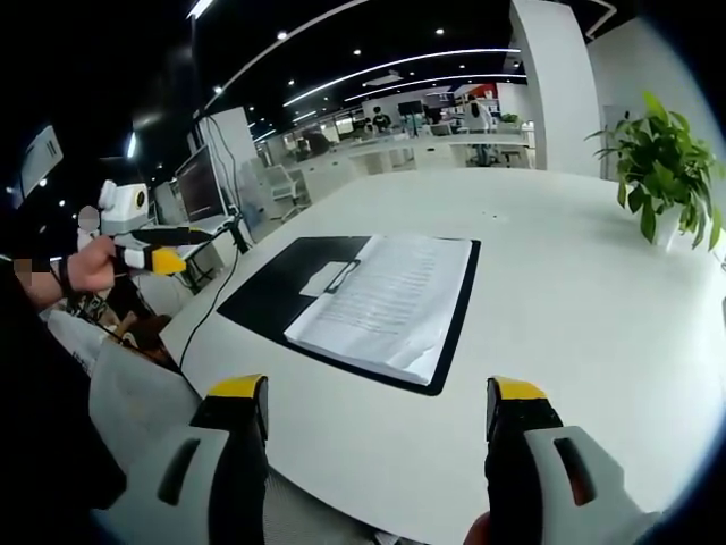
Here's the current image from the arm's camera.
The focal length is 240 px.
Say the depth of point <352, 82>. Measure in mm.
roughly 4117 millimeters
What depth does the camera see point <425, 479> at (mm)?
roughly 149 millimeters
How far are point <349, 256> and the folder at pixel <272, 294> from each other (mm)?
roughly 179 millimeters
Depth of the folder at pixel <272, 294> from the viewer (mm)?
roughly 451 millimeters
